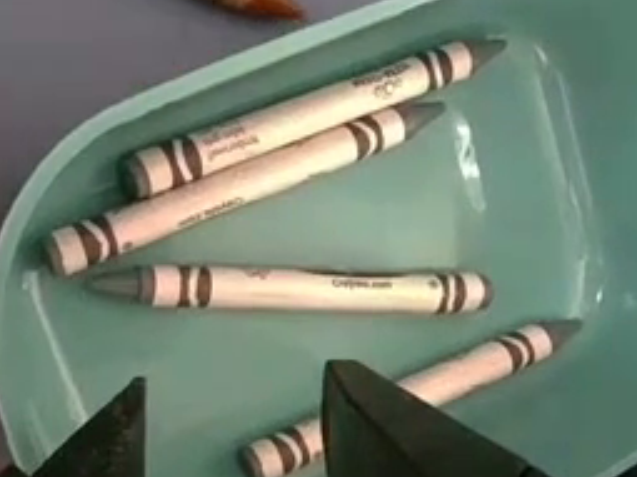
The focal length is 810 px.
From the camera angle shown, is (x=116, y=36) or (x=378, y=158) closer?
(x=116, y=36)

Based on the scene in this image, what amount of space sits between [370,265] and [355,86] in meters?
0.040

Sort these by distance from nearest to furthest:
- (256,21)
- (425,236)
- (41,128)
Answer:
1. (41,128)
2. (256,21)
3. (425,236)

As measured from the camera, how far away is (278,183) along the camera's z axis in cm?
16.0

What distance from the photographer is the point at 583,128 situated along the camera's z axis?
0.202m

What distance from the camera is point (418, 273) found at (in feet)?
0.609

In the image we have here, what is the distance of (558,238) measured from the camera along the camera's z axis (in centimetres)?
20.6

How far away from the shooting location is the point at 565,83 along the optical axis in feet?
0.651

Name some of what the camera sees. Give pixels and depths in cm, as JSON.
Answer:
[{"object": "teal tray", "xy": [633, 126], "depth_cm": 19.4}]

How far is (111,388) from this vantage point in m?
0.156

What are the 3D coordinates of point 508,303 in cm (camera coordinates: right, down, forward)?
(4.2, 1.5, 20.1)

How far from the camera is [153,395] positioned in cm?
16.1

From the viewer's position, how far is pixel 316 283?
169mm

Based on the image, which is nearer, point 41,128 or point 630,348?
point 41,128

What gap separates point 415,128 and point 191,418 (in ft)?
0.255

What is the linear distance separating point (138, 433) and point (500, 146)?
134mm

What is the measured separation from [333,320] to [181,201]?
4.8 centimetres

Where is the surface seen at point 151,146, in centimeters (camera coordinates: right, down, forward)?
(-3.1, -1.7, 14.6)
